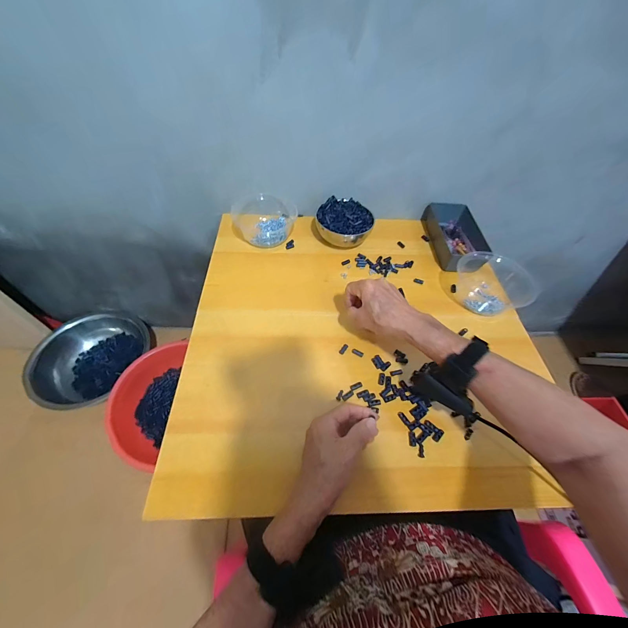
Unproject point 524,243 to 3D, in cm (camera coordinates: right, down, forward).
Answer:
(62.8, -20.9, 85.4)

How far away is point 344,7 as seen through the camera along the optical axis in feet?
1.35

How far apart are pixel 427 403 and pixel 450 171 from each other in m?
0.52

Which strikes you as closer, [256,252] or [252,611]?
[252,611]

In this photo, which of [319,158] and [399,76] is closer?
[399,76]

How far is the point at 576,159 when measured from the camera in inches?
26.45

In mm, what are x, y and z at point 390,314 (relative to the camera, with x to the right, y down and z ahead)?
(102, 0, 385)

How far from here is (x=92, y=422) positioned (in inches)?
41.60

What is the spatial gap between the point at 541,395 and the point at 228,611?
34.8cm

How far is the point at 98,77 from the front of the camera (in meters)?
0.48

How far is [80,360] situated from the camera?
93.8 cm

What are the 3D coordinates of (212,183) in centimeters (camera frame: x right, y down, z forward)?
(-22.3, -28.9, 63.2)

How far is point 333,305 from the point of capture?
53.6cm

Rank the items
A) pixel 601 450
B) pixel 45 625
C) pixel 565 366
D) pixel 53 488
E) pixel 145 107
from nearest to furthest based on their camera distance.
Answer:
1. pixel 601 450
2. pixel 145 107
3. pixel 45 625
4. pixel 53 488
5. pixel 565 366

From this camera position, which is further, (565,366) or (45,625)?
(565,366)

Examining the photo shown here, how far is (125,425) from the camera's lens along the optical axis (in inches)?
30.72

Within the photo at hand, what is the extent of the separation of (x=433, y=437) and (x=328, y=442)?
0.17 metres

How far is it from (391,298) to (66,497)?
1.21 m

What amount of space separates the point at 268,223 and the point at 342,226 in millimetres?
166

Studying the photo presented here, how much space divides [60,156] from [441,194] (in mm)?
825

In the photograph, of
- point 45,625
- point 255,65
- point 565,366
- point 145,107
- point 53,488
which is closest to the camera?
point 255,65

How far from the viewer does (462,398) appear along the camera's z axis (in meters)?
0.37

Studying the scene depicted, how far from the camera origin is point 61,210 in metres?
0.68
